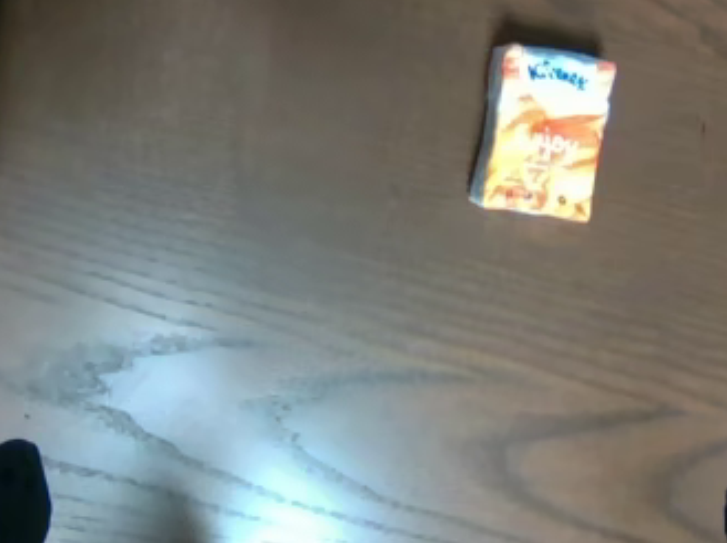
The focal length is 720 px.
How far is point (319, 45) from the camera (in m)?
0.322
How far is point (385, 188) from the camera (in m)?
0.334
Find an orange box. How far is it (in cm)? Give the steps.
Position in the image: (549, 131)
Edges: (529, 213), (555, 47)
Size in pixels = sqrt((555 - 529)**2 + (213 - 47)**2) = 168 px
Real size ~ 7.2 cm
Distance from the camera = focal length * real size / size in pixels = 720 * 7.2 / 168 = 30.9 cm
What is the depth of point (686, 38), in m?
0.349
